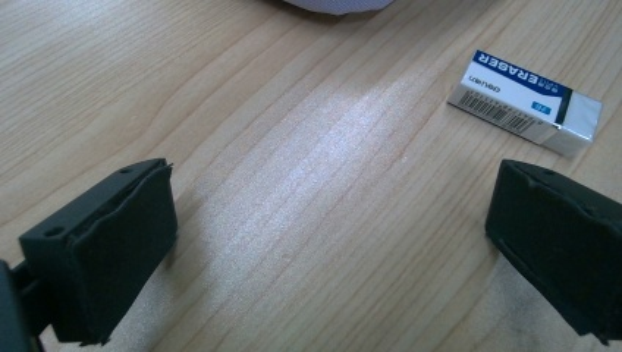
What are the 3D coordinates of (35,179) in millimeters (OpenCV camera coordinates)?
(-87, 1, 100)

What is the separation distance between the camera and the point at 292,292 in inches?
3.48

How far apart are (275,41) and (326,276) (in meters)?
0.089

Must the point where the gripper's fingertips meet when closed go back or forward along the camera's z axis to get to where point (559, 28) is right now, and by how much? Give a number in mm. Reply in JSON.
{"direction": "forward", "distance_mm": 18}

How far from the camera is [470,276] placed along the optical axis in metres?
0.091

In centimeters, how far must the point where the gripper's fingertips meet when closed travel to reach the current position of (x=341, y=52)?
5.1

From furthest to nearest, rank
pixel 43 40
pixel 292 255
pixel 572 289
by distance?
pixel 43 40 > pixel 292 255 > pixel 572 289

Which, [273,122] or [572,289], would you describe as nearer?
[572,289]

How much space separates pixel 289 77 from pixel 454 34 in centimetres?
6.9

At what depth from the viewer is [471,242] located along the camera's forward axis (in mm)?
95

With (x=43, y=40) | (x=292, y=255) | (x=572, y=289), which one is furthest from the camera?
(x=43, y=40)

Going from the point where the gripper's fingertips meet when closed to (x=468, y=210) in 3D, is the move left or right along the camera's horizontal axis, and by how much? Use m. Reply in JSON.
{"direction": "right", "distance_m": 0.039}

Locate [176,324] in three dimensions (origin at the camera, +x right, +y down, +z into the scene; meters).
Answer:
(-0.036, 0.040, 0.085)

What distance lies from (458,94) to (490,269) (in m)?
0.057

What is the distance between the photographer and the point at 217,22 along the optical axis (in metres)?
0.127

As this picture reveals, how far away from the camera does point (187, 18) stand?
128 millimetres

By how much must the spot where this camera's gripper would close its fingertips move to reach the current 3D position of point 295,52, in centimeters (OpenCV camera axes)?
(-1.6, -5.0, 1.0)

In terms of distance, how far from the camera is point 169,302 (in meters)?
0.087

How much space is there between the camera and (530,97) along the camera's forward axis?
0.101 metres

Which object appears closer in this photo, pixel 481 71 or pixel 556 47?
pixel 481 71

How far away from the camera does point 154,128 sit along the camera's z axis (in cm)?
10.8

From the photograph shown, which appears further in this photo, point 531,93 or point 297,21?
point 297,21

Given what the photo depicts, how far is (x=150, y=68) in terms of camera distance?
118 mm

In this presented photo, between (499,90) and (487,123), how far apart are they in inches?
0.50

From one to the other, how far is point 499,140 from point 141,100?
4.94 inches

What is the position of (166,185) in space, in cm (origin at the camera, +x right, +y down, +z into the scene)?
(-3.6, 0.2, 8.0)

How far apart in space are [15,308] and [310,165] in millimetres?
75
